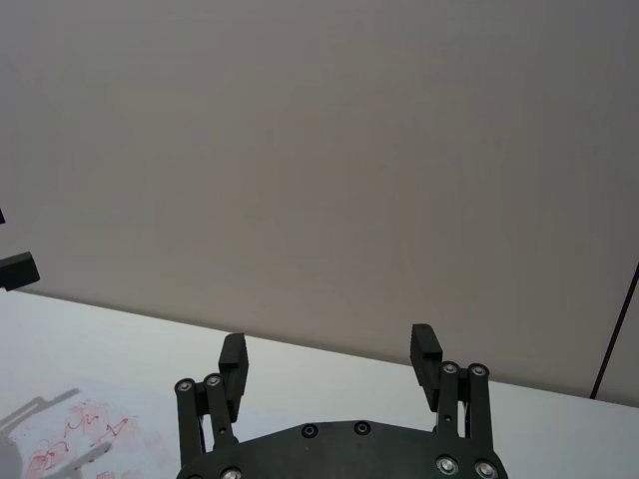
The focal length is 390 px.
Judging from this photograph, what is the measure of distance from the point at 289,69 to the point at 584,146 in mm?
255

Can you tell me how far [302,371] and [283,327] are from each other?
64 millimetres

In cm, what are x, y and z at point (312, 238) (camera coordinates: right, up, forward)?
(-1.0, 0.2, 40.1)

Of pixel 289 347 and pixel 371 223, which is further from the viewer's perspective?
pixel 289 347

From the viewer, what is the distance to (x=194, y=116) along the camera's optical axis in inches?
15.02

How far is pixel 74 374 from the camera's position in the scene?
383 mm

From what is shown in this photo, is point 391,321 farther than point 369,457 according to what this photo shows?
Yes

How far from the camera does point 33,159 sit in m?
0.44

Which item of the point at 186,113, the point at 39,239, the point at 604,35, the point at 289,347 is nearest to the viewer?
the point at 604,35

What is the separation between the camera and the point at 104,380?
1.242 ft

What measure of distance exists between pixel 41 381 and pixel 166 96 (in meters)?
0.30

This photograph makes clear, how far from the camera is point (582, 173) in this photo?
32.2 cm

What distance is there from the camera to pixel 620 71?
0.955ft

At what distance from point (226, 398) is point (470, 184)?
0.29m

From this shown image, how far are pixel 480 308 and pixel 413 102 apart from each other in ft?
0.69

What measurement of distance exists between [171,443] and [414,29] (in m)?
0.39

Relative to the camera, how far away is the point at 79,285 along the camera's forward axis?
49.7 cm

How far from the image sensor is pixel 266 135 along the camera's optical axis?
37.2 cm

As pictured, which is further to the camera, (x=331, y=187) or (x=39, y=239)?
(x=39, y=239)

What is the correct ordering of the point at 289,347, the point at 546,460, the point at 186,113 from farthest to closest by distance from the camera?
the point at 289,347 > the point at 186,113 > the point at 546,460

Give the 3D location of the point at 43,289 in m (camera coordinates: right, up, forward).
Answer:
(-0.369, -0.067, 0.516)

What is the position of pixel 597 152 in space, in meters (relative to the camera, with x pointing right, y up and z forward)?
(0.223, 0.071, 0.314)

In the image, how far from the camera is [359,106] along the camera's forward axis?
0.34 metres
